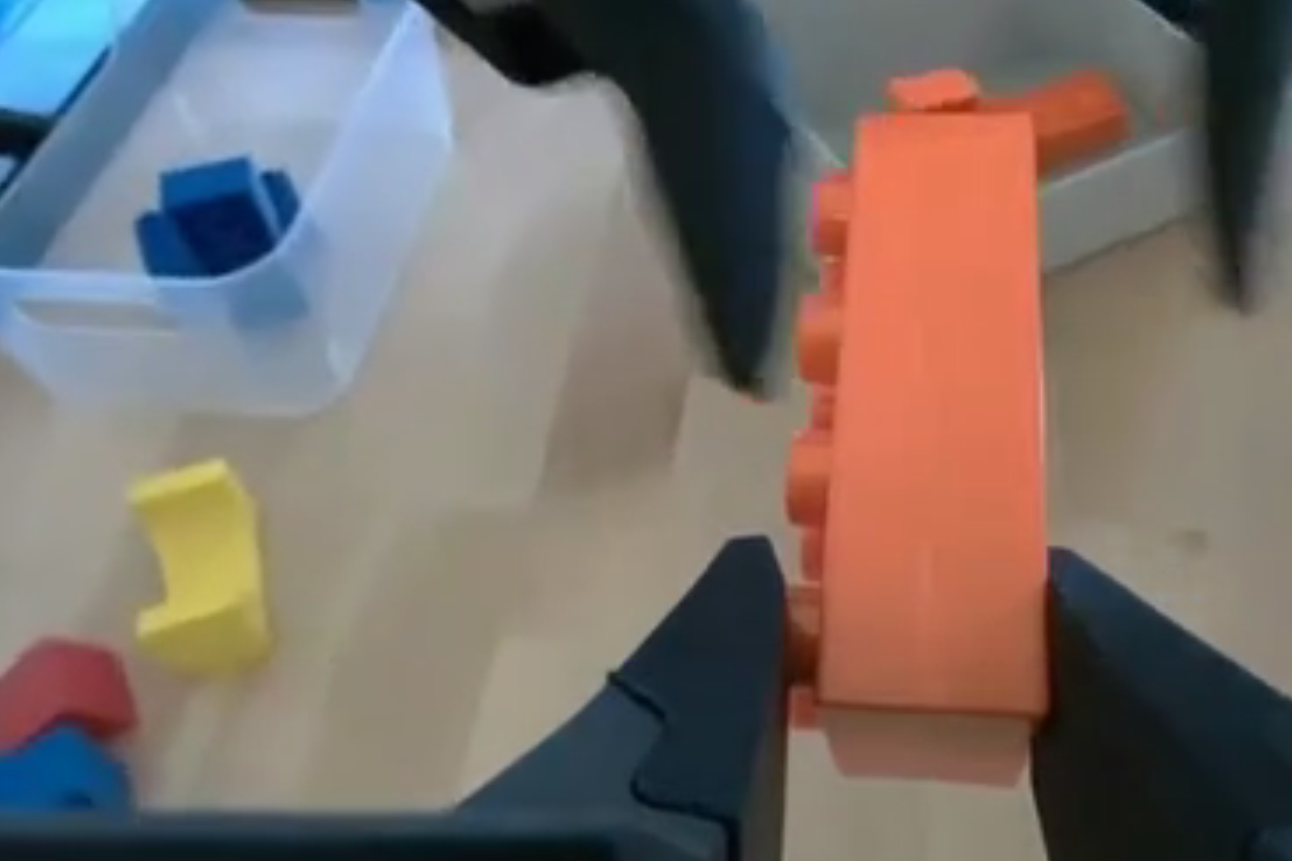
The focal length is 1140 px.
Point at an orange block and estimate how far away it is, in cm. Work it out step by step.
Position in the image: (919, 344)
Opposite edges: (795, 451), (1040, 446)
Size in pixels = √((1040 − 795)² + (451 − 446)²) = 245 px
Actual size ≈ 2.3 cm
Depth = focal length × actual size ÷ size in pixels = 1140 × 2.3 ÷ 245 = 10.7 cm
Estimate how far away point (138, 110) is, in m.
0.49
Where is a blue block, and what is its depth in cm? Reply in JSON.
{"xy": [64, 775], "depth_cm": 32.0}
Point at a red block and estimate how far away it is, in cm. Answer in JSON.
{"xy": [64, 687], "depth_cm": 34.8}
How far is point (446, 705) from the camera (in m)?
0.37
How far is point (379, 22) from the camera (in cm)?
51.3
